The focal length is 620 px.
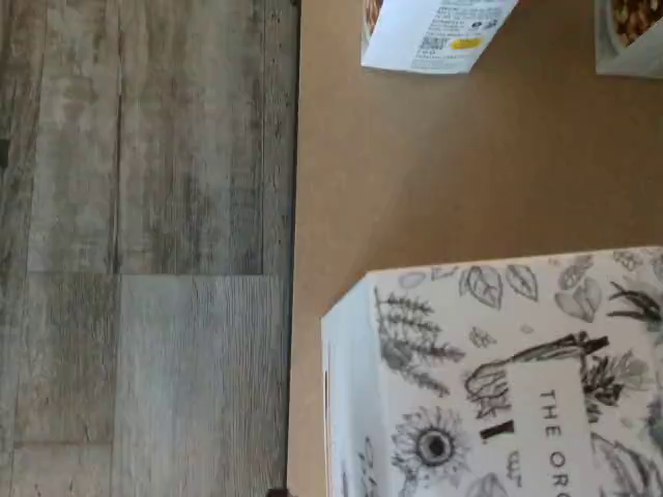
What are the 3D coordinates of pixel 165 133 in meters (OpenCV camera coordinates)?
(-0.108, -0.078, 0.386)

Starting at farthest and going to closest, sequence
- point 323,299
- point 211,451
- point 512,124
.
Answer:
point 211,451 > point 512,124 > point 323,299

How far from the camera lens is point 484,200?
1.056 feet

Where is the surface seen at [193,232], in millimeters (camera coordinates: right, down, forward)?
(-89, -17, 378)

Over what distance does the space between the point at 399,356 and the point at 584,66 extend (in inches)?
10.80

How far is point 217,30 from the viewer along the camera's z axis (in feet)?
1.311

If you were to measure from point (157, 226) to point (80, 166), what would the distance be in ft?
0.192

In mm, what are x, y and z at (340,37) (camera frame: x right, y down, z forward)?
(0, -116, 328)

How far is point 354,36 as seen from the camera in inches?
12.94

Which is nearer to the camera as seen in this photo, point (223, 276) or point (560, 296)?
point (560, 296)

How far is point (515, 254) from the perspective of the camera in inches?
12.57

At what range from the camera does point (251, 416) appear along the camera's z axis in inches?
14.42

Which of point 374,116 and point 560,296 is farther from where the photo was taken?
point 374,116

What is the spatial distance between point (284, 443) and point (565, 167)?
22.0cm

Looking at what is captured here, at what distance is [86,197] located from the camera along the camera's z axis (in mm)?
374

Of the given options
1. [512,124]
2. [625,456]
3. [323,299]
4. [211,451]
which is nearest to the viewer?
[625,456]

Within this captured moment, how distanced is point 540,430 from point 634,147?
26.1cm

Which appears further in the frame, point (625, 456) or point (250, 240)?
point (250, 240)

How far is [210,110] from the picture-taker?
39.1 cm

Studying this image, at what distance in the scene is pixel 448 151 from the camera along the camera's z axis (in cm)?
32.4

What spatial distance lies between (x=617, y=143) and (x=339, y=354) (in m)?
0.222

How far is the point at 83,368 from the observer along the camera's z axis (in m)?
0.360

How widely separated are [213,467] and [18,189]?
0.199 meters
